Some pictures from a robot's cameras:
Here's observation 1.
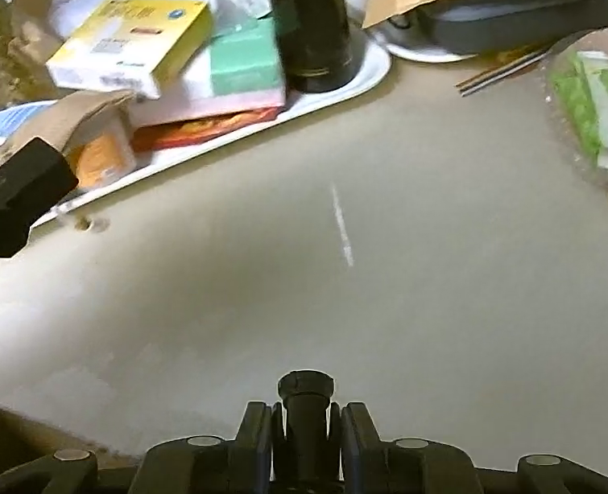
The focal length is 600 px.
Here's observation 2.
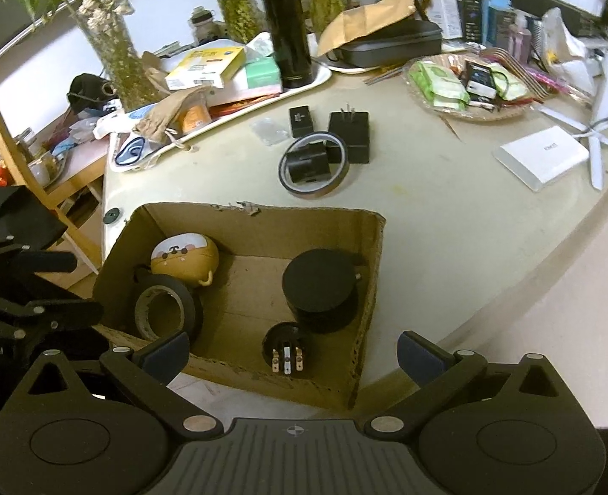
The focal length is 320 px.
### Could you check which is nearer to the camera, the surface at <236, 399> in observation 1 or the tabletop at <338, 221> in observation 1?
The surface at <236, 399> in observation 1

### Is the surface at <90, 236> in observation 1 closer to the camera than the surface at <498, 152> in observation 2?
No

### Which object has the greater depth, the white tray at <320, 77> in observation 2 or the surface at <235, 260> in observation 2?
The white tray at <320, 77> in observation 2

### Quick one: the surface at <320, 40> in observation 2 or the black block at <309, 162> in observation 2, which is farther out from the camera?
The surface at <320, 40> in observation 2

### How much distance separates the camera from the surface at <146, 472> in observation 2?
3.8cm

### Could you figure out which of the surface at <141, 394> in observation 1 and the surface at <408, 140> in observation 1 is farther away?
The surface at <408, 140> in observation 1

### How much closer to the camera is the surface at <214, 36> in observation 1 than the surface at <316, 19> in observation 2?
11.9cm

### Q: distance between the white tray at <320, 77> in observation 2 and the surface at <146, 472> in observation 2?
61.1cm

